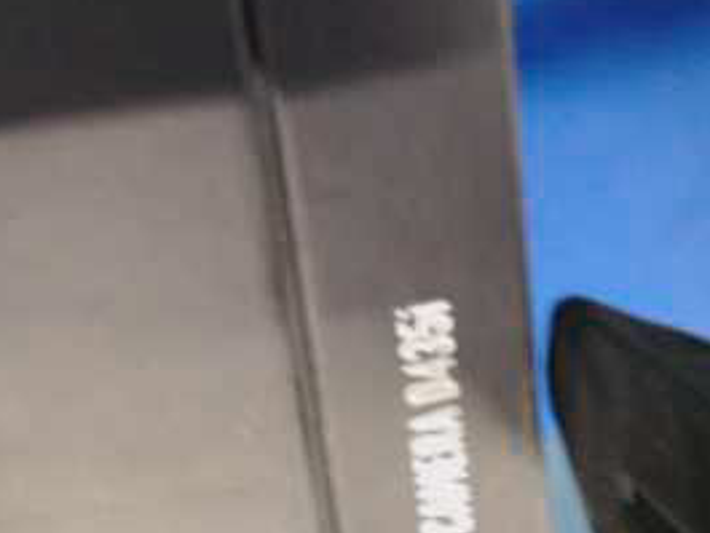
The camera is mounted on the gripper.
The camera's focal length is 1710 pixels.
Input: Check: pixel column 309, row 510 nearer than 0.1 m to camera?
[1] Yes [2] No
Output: 2
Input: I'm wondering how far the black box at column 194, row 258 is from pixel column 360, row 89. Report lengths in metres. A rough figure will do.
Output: 0.02 m
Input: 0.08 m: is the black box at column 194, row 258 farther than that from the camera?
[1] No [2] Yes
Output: 2
